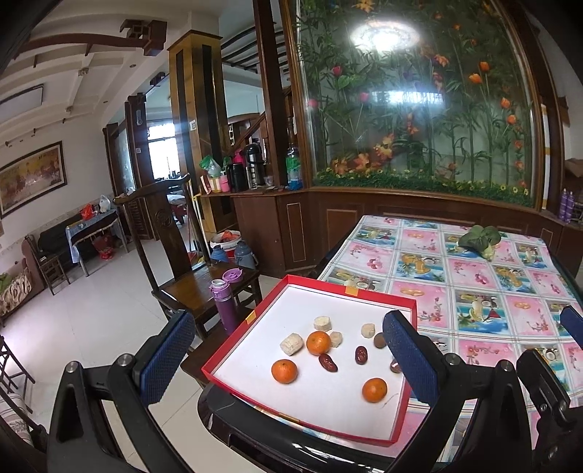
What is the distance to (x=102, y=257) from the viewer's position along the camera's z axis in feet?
8.920

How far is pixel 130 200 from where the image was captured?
2.670ft

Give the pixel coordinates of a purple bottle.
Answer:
[224, 306]

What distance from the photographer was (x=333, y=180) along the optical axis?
58.92 inches

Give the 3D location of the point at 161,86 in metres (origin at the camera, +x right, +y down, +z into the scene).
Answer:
(-1.735, -2.189, 2.110)

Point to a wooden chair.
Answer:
(204, 284)

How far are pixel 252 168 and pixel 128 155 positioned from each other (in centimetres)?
283.4

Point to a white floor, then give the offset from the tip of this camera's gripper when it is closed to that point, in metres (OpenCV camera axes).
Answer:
(136, 291), offset (-1.499, 0.408, 1.684)

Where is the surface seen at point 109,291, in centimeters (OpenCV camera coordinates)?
(-194.5, 49.2, 183.1)

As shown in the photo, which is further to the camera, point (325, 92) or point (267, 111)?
point (267, 111)

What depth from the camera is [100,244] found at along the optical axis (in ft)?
8.821

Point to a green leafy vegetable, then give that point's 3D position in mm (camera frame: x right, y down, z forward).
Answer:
[479,237], at (526, -24, 455)

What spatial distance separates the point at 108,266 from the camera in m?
2.441

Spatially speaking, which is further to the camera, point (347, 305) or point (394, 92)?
point (394, 92)

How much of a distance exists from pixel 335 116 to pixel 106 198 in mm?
3303

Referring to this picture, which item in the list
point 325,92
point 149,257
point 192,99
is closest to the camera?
point 325,92

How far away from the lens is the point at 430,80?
0.885 m

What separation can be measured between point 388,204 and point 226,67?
147.06 inches

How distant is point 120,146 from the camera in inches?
116.66

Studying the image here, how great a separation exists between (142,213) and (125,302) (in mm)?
1917

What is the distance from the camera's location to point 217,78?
1699 mm
